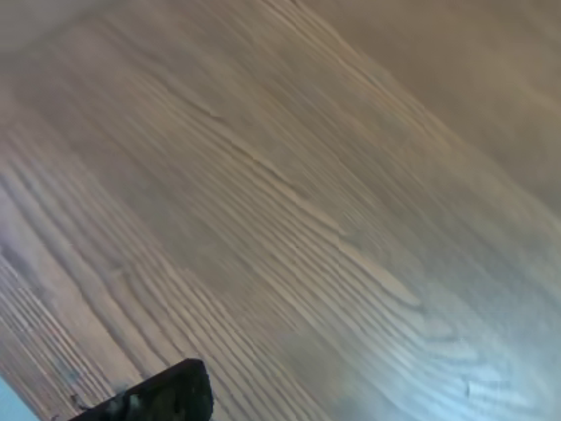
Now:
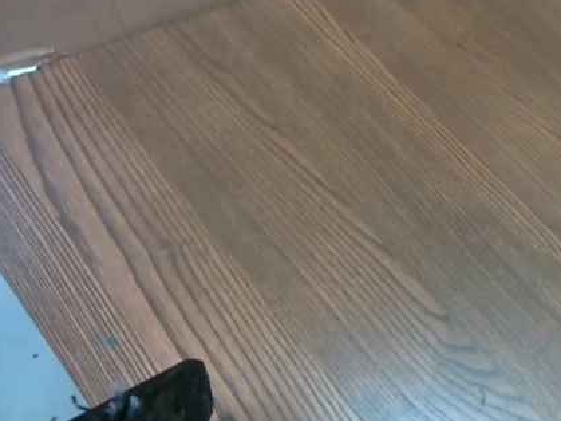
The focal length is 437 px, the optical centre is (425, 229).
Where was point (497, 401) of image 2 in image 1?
[482, 391]
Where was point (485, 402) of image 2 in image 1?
[469, 394]
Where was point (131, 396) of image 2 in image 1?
on the gripper
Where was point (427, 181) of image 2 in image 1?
[393, 159]
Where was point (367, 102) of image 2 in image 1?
[320, 77]
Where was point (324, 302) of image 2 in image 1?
[291, 307]
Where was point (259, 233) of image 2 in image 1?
[215, 241]
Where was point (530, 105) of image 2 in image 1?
[505, 55]
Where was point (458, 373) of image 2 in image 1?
[439, 366]
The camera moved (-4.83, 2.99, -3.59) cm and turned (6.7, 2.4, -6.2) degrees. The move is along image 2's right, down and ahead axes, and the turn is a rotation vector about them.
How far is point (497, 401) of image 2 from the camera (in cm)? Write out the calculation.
In image 1: (482, 391)
Lens distortion: small
Without the rotation = (482, 391) rotated by (-6.7, -2.4, 6.2) degrees = (444, 456)
Shift in y = 456 − 401 = 55 px
Pixels from centre = 456 − 229 = 227 px
Depth = (focal length × move down − pixels from centre × move ahead) / shift = (437 × 2.99 − 227 × (-3.59)) / 55 = (1306.63 − (-814.93)) / 55 = 2121.56 / 55 = 38.6 cm
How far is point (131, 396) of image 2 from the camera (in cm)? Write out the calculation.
In image 1: it moves with the camera, so can't triangulate
Depth ≈ 7.2 cm
